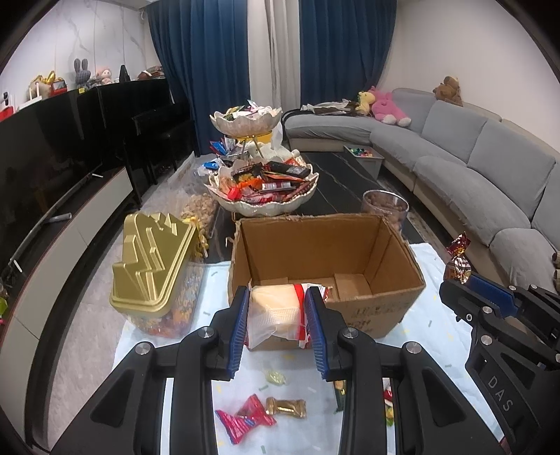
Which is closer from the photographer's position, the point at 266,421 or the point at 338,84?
the point at 266,421

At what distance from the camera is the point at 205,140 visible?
2294 mm

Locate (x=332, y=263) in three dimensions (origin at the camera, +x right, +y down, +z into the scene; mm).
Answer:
(99, 46, 377)

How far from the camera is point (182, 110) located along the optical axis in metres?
1.893

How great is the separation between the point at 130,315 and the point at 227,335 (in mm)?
300

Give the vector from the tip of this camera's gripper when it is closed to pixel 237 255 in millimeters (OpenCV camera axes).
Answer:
(-51, -12, 141)

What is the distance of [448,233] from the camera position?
1.061 m

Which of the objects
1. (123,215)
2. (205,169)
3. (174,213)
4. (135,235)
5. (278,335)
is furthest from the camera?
(123,215)

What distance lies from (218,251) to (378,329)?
0.374 meters

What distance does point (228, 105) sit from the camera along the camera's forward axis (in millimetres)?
2049

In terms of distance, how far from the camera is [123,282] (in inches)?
9.74

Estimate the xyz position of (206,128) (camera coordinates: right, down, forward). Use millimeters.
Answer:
(-827, -1282, 2192)

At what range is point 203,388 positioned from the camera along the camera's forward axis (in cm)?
4.7

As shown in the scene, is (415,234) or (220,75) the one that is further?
(220,75)

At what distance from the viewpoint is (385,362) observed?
0.195 ft

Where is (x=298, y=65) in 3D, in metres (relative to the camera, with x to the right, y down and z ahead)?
(0.242, -1.972, 1.871)

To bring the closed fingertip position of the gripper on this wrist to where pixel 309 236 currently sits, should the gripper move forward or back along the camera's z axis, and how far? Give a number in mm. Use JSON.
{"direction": "forward", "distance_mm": 203}

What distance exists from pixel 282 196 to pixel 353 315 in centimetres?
32.4

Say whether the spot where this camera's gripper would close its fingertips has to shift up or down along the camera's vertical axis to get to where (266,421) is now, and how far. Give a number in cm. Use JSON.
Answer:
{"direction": "down", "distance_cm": 20.5}

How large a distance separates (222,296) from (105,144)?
1660mm

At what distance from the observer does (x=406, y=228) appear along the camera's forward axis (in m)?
0.527

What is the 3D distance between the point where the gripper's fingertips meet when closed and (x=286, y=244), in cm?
21.5

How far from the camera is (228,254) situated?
479 mm

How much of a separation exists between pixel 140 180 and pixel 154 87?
44.99 inches

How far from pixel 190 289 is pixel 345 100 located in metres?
2.282

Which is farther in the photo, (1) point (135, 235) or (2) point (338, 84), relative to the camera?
(2) point (338, 84)

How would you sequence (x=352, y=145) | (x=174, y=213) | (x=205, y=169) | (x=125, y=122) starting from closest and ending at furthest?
(x=174, y=213)
(x=205, y=169)
(x=125, y=122)
(x=352, y=145)
